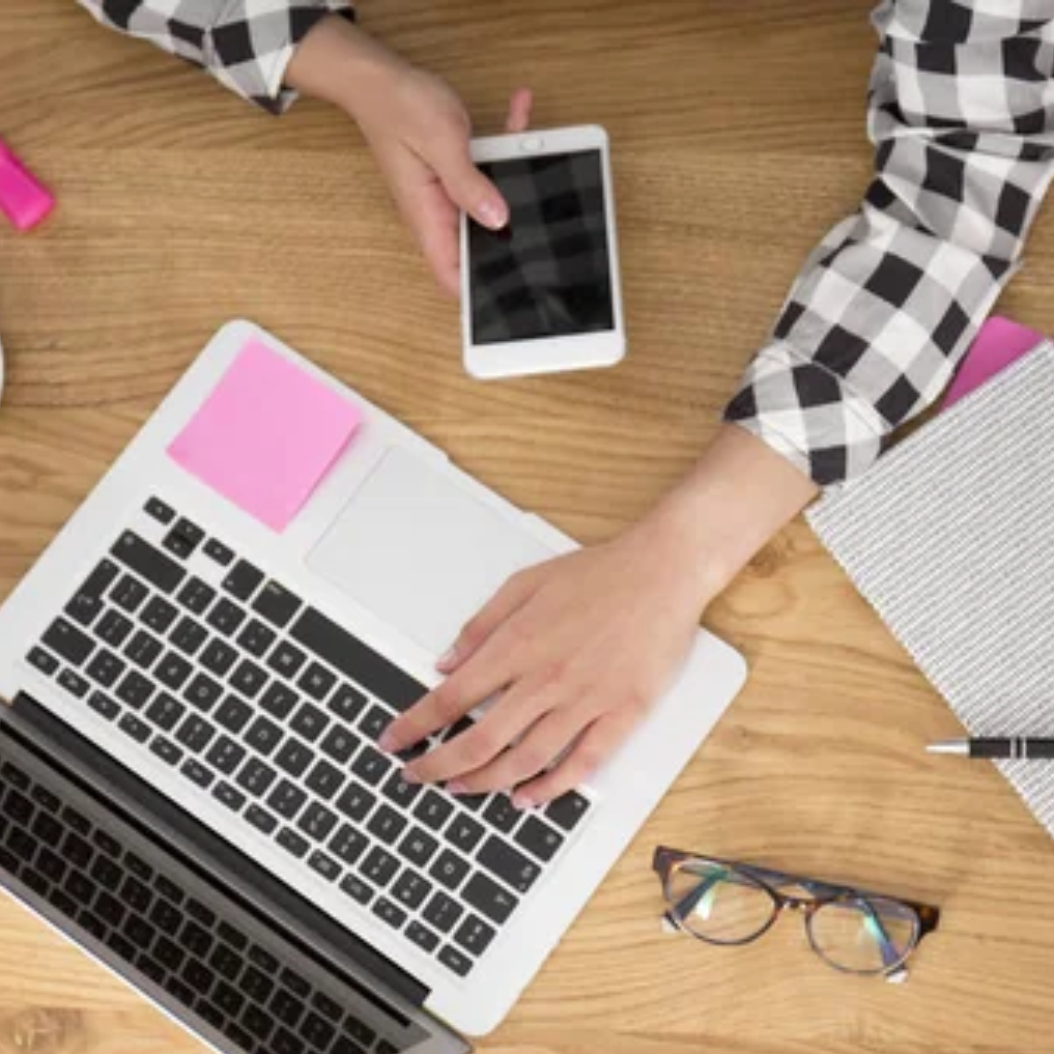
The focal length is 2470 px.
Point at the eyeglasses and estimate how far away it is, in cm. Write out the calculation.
Location: (775, 893)
Edge pixels: (660, 881), (918, 940)
Span in the image = sqrt((918 - 660)^2 + (940 - 881)^2) = 265 px
Physical span ≈ 13.2 cm
Distance from the camera = focal length * physical span / span in the image = 2470 * 13.2 / 265 = 123.0 cm
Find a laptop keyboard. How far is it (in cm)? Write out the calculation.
Location: (293, 735)
Edge pixels: (88, 579), (511, 909)
Span in the image = sqrt((511 - 88)^2 + (909 - 579)^2) = 536 px
Physical span ≈ 27.0 cm
Distance from the camera = focal length * physical span / span in the image = 2470 * 27.0 / 536 = 124.4 cm
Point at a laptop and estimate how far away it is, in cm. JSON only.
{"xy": [259, 753], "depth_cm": 124.3}
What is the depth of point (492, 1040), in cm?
124.0
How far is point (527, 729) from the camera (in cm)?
124.4
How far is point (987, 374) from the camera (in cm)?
125.6
